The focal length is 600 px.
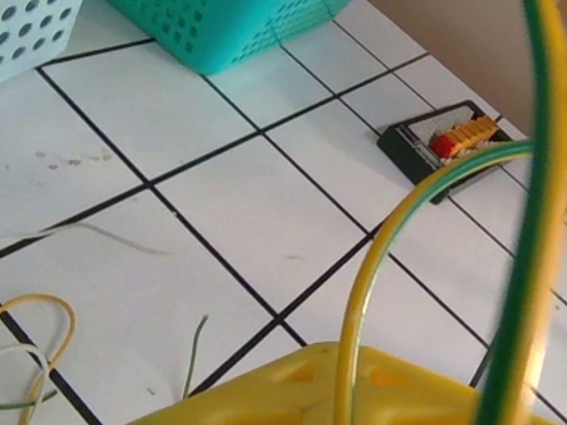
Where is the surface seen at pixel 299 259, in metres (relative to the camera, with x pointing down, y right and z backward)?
(0.026, 0.010, -0.343)

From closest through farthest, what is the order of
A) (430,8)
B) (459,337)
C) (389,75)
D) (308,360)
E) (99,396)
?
1. (308,360)
2. (99,396)
3. (459,337)
4. (389,75)
5. (430,8)

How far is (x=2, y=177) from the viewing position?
0.292 metres

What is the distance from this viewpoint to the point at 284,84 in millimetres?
452

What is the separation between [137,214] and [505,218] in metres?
0.294

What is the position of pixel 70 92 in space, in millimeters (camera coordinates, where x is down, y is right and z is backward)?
(-69, -121, -347)

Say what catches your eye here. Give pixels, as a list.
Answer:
- yellow-green cable (540, 247)

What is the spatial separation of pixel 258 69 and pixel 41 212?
0.697 feet

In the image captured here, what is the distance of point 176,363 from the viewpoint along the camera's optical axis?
0.891 ft

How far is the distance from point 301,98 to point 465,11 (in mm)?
302

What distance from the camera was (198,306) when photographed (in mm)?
295

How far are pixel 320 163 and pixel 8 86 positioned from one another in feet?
0.636

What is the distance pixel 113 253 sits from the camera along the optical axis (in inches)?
11.54

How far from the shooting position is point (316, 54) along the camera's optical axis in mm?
504

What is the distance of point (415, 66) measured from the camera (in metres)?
0.577

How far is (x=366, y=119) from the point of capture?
0.471 m

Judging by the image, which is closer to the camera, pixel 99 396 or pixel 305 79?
pixel 99 396

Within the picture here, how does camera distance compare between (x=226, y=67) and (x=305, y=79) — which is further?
(x=305, y=79)
